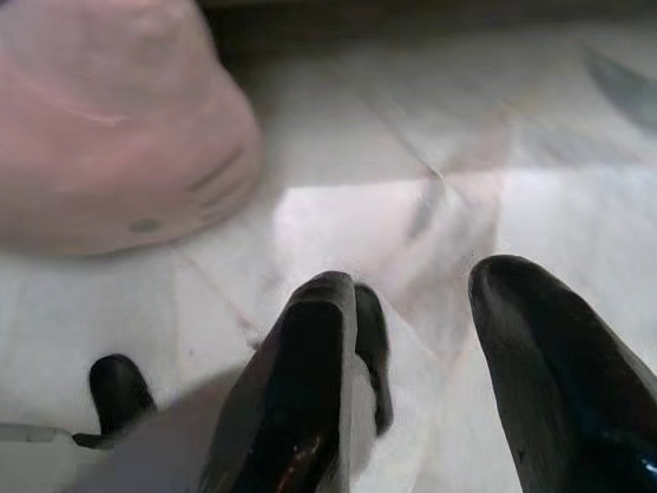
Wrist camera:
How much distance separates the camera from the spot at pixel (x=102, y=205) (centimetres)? The spot at pixel (x=102, y=205) sits about 45.9 cm away.
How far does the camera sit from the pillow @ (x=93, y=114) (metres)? It's roughly 0.375 m from the lens.
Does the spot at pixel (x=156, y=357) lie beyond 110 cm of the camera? no
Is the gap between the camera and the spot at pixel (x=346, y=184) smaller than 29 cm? no
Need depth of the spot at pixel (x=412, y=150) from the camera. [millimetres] 652 mm or so.
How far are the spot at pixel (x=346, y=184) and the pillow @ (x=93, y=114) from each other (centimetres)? About 34.5 cm, straight-line.
